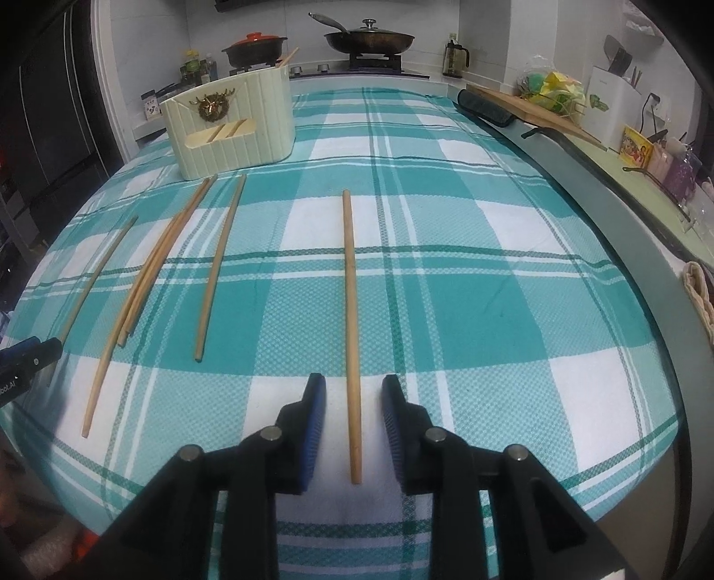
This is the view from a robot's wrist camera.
- depth of the holder seen at [231, 125]: 0.245 m
- larger camera distance the spot at [349, 394] or the spot at [484, 93]: the spot at [484, 93]
- direct distance the holder seen at [231, 125]–the spot at [146, 155]: 0.418 m
- farthest of the spot at [137, 218] and the spot at [146, 155]: the spot at [146, 155]
- the spot at [328, 432] → the spot at [234, 135] length: 0.324 m
